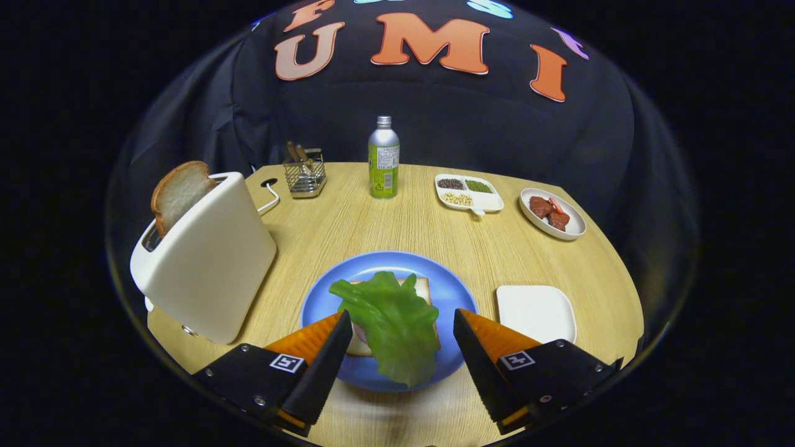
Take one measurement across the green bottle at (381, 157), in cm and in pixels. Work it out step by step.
Real span ≈ 6.1 cm
Endpoints: (368, 157), (399, 157)
Span in the image = 399 - 368 = 31 px
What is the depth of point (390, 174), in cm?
40.5
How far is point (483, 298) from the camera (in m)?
0.25
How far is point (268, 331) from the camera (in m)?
0.18
